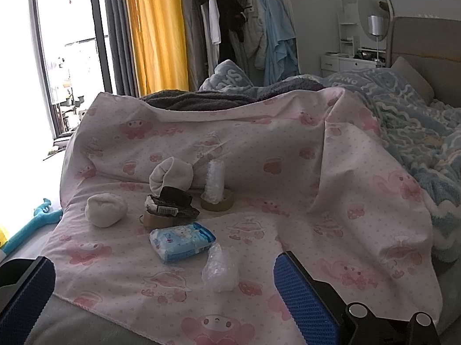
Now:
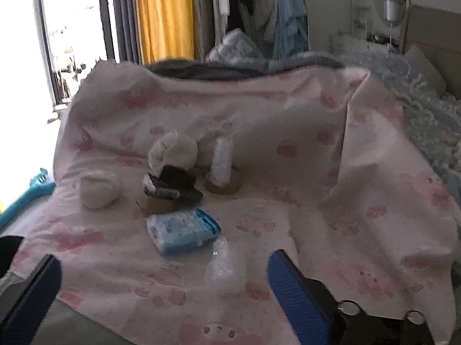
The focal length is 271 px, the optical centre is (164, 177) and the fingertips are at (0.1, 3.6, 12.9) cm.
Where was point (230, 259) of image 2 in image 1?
[224, 260]
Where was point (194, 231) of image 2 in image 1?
[192, 241]
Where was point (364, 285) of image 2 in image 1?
[349, 277]
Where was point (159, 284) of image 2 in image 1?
[163, 286]
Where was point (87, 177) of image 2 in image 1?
[95, 200]
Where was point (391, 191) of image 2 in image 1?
[366, 192]
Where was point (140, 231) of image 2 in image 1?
[144, 244]
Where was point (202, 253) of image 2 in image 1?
[199, 259]
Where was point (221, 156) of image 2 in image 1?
[214, 177]
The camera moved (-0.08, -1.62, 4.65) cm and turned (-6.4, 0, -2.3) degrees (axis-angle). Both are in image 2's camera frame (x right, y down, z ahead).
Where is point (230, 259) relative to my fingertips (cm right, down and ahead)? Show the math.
Match in image 1: (224, 260)
Lens distortion: small
Without the rotation = (224, 260) rotated by (6.4, 0, 2.3) degrees = (220, 230)
Shift in y = 230 − 259 = -29 px
Pixels from centre = 230 − 177 = 53 px
Depth = (focal length × move down − pixels from centre × move ahead) / shift = (271 × (-1.62) − 53 × 4.65) / (-29) = (-439.02 − 246.45) / (-29) = -685.47 / (-29) = 23.6 cm
Right of the camera ≈ 6.1 cm
Down from the camera ≈ 7.5 cm
Offset = (right, down, depth) − fingertips = (6.1, 7.5, 23.6) − (0.1, 3.6, 12.9) = (6.0, 3.9, 10.7) cm
Between the fingers? no
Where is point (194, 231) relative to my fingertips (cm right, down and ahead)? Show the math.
Match in image 1: (192, 241)
Lens distortion: small
Without the rotation = (192, 241) rotated by (6.4, 0, 2.3) degrees = (190, 211)
Shift in y = 211 − 231 = -20 px
Pixels from centre = 211 − 177 = 34 px
Depth = (focal length × move down − pixels from centre × move ahead) / shift = (271 × (-1.62) − 34 × 4.65) / (-20) = (-439.02 − 158.1) / (-20) = -597.12 / (-20) = 29.9 cm
Right of the camera ≈ 3.4 cm
Down from the camera ≈ 6.1 cm
Offset = (right, down, depth) − fingertips = (3.4, 6.1, 29.9) − (0.1, 3.6, 12.9) = (3.3, 2.5, 17.0) cm
Between the fingers? no
